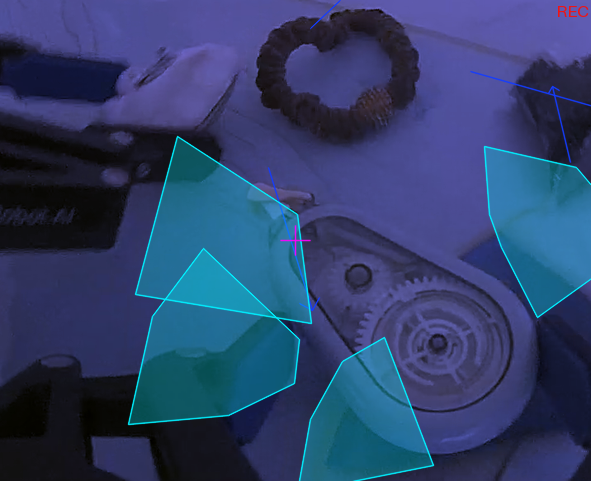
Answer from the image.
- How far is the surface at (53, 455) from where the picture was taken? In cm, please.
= 6.8
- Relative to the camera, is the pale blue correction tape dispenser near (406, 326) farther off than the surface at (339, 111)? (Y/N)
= N
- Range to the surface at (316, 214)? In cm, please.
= 15.8
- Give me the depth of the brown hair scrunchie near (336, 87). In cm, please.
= 24.8
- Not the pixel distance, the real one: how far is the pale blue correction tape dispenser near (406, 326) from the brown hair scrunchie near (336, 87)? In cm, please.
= 13.9
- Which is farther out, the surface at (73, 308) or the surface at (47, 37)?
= surface at (47, 37)
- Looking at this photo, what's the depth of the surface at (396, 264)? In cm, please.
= 14.6
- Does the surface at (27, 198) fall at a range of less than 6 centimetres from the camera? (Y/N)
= N
